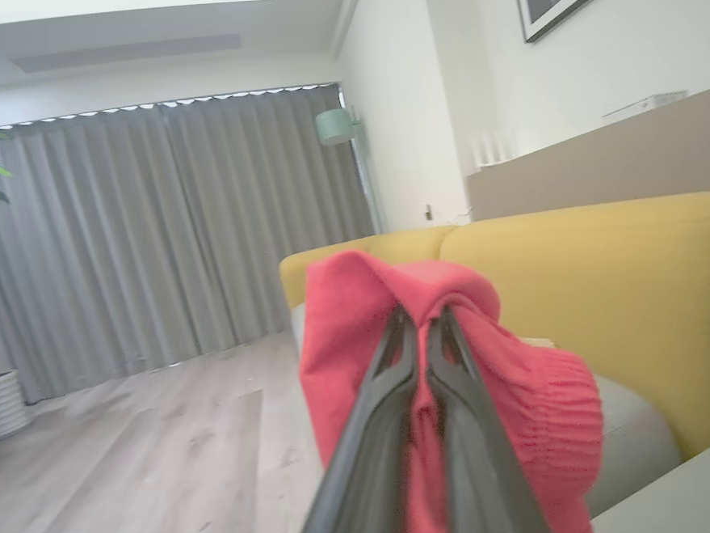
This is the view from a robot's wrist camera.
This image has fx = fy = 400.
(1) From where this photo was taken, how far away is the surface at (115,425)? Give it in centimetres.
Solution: About 236.9 centimetres
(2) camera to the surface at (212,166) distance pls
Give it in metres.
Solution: About 3.575 metres
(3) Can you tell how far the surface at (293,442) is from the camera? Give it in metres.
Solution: About 1.579 metres
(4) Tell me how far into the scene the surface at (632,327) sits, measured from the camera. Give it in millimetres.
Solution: About 704 millimetres
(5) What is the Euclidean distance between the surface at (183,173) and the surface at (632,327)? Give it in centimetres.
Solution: About 354.8 centimetres
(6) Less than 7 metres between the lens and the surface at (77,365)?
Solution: Yes
